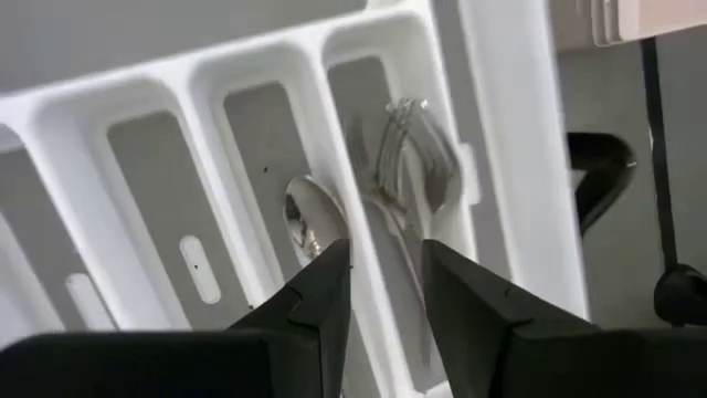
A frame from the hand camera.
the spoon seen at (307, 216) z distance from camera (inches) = 8
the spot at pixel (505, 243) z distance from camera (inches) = 10
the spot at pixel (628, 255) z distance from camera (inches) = 58
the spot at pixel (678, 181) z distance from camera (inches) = 58
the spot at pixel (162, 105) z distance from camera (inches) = 7
